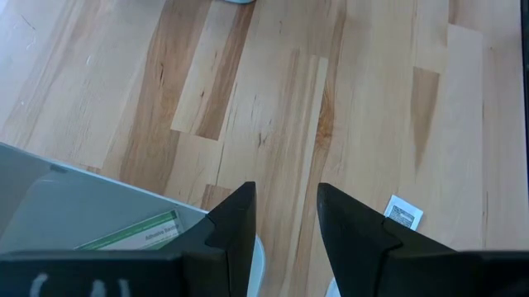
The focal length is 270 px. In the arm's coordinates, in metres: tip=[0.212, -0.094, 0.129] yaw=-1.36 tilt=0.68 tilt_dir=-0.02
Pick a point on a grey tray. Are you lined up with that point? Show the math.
Grey tray: at (50, 205)
Spot straight below the gripper: (252, 217)
Error right in the picture ≈ -0.161 m
Error up in the picture ≈ 0.007 m
Picture right, in the arm's axes = (cos(yaw), sin(yaw)) = (cos(-1.36), sin(-1.36)) = (0.209, -0.978)
Picture up, in the arm's axes = (-sin(yaw), cos(yaw)) = (0.978, 0.209)
Move = error right × picture right + error up × picture up = -0.161 × (0.209, -0.978) + 0.007 × (0.978, 0.209) = (-0.027, 0.159) m
Goal = tip + move = (0.212, -0.094) + (-0.027, 0.159) = (0.185, 0.065) m
Length of the move = √((-0.027)² + 0.159²) = 0.161 m
Lined up (within 0.02 m)? 0.161 ≥ 0.02, so no
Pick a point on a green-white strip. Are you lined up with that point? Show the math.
Green-white strip: at (134, 231)
Spot straight below the gripper: (252, 217)
Error right in the picture ≈ -0.095 m
Error up in the picture ≈ -0.012 m
Picture right, in the arm's axes = (cos(yaw), sin(yaw)) = (cos(-1.36), sin(-1.36)) = (0.209, -0.978)
Picture up, in the arm's axes = (-sin(yaw), cos(yaw)) = (0.978, 0.209)
Move = error right × picture right + error up × picture up = -0.095 × (0.209, -0.978) + (-0.012) × (0.978, 0.209) = (-0.032, 0.090) m
Goal = tip + move = (0.212, -0.094) + (-0.032, 0.090) = (0.180, -0.004) m
Length of the move = √((-0.032)² + 0.090²) = 0.096 m
Lined up (within 0.02 m)? 0.096 ≥ 0.02, so no
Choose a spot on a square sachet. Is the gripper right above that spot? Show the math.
Square sachet: at (403, 215)
Spot straight below the gripper: (252, 217)
Error right in the picture ≈ 0.139 m
Error up in the picture ≈ 0.002 m
Picture right, in the arm's axes = (cos(yaw), sin(yaw)) = (cos(-1.36), sin(-1.36)) = (0.209, -0.978)
Picture up, in the arm's axes = (-sin(yaw), cos(yaw)) = (0.978, 0.209)
Move = error right × picture right + error up × picture up = 0.139 × (0.209, -0.978) + 0.002 × (0.978, 0.209) = (0.031, -0.136) m
Goal = tip + move = (0.212, -0.094) + (0.031, -0.136) = (0.243, -0.230) m
Length of the move = √(0.031² + (-0.136)²) = 0.139 m
Lined up (within 0.02 m)? 0.139 ≥ 0.02, so no
